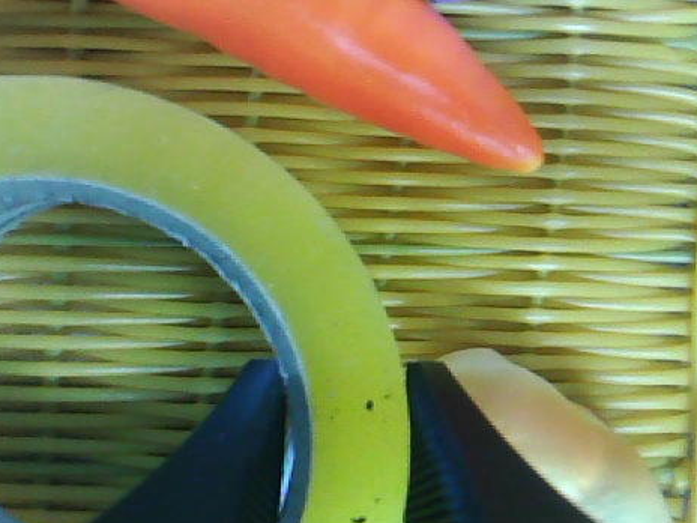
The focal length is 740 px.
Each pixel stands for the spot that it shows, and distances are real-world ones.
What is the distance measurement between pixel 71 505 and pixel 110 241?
0.191ft

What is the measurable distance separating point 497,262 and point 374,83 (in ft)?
0.161

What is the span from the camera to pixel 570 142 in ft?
0.526

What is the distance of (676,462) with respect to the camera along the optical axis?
0.164 metres

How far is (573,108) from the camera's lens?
16.1cm

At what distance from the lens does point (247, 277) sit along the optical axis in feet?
0.325

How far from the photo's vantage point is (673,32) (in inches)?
6.32

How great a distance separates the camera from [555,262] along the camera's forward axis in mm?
161

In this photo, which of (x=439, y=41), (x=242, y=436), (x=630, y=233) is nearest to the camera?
(x=242, y=436)

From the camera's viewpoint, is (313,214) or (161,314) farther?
(161,314)

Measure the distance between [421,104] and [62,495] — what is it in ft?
0.369

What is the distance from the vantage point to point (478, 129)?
14.4cm

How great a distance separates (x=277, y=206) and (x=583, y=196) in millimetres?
87

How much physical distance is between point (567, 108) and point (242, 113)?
70 millimetres

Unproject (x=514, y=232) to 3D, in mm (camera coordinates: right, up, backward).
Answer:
(36, 6, -162)

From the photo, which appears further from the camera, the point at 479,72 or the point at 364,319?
the point at 479,72

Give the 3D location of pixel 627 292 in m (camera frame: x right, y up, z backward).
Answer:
(0.061, -0.007, -0.163)

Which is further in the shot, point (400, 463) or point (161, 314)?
point (161, 314)

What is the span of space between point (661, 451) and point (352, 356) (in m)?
0.097

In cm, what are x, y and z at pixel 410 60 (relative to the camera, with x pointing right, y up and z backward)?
(1.2, 3.8, -14.0)

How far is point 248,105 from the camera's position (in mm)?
156

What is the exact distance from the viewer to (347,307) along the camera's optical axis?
100mm

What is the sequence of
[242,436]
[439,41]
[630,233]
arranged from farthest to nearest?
[630,233] > [439,41] > [242,436]
